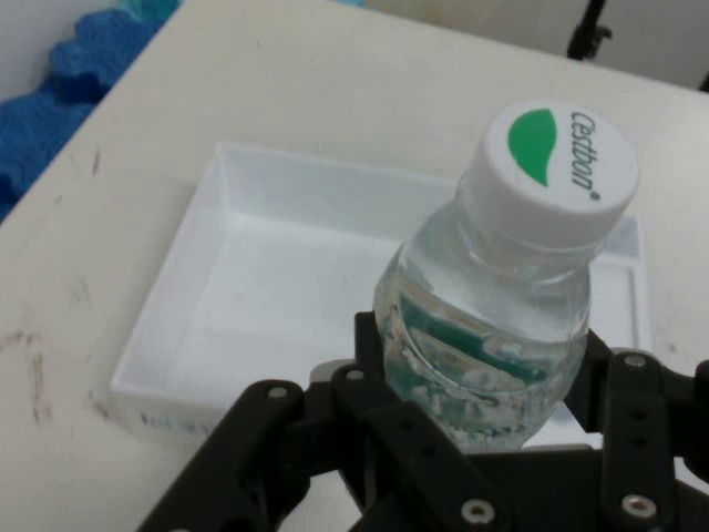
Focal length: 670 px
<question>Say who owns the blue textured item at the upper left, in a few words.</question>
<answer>Can't tell from the photo.</answer>
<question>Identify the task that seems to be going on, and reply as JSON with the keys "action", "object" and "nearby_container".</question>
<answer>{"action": "holding, perhaps to pick up or place", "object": "clear bottle", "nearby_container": "white tray"}</answer>
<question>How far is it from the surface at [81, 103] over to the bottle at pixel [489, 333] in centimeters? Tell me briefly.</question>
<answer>roughly 66.7 centimeters</answer>
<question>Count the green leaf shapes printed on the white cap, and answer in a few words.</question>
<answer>One leaf shape.</answer>
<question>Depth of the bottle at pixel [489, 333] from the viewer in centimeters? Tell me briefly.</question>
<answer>Close to 15.0 centimeters.</answer>
